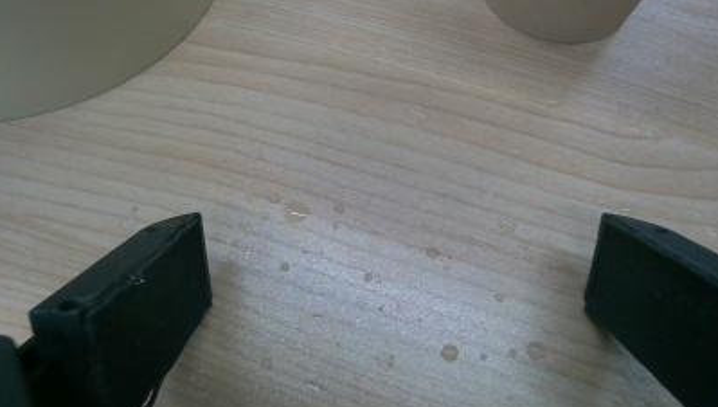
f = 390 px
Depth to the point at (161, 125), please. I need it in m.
Roughly 0.122 m.
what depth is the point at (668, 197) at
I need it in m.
I'd estimate 0.110 m.
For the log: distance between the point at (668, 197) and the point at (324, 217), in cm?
Estimated: 9.8 cm.
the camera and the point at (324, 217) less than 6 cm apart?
No
